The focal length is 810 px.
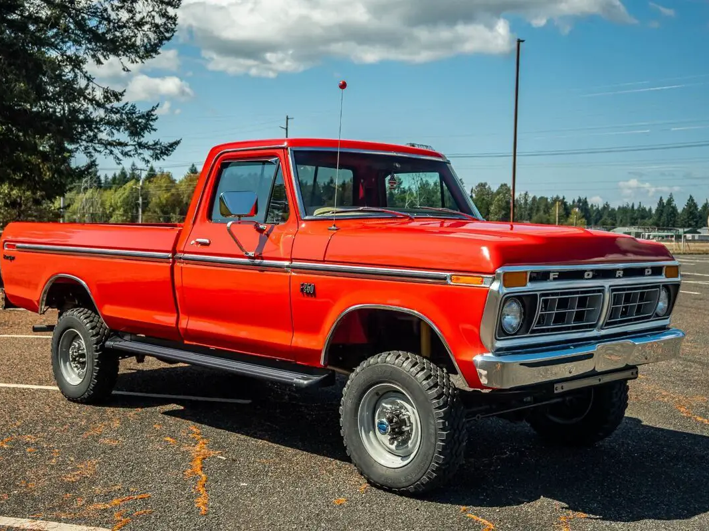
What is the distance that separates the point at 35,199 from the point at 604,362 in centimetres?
3832

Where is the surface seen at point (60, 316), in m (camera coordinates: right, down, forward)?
(-2.68, 0.47, 7.36)

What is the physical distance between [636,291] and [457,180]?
1.91 meters

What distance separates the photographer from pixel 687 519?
447 cm

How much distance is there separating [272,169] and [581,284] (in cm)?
237

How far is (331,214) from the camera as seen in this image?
18.4 ft

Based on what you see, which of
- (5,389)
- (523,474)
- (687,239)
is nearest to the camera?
(523,474)

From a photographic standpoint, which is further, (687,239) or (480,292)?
(687,239)

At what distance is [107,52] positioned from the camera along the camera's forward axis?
2727 cm

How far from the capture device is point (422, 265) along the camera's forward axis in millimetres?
4615

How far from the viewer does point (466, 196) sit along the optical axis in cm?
654

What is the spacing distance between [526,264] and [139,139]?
26603 millimetres

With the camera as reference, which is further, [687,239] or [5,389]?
[687,239]

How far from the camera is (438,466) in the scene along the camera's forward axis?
15.0 ft

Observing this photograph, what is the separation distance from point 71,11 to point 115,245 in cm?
2206

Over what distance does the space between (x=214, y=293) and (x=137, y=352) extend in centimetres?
103

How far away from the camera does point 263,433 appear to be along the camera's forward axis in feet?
20.3

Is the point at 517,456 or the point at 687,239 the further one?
the point at 687,239

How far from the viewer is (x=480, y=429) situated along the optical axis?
646cm

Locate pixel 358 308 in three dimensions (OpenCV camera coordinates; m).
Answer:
(0.02, 0.27, 4.96)

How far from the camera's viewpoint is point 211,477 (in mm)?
5031

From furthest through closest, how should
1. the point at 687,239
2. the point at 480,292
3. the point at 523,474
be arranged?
the point at 687,239 > the point at 523,474 > the point at 480,292

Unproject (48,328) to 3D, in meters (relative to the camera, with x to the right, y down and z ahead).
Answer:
(-2.86, 0.59, 7.55)
